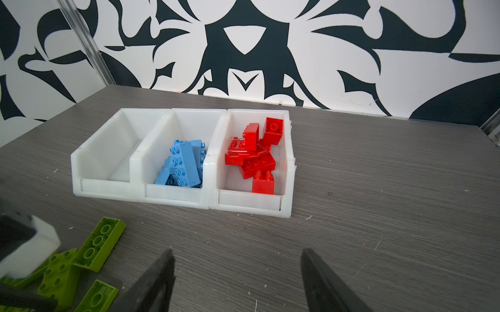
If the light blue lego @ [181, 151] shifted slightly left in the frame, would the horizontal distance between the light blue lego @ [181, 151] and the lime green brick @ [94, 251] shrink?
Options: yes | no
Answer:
yes
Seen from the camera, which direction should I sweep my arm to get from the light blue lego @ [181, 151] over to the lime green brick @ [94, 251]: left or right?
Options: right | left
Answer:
left
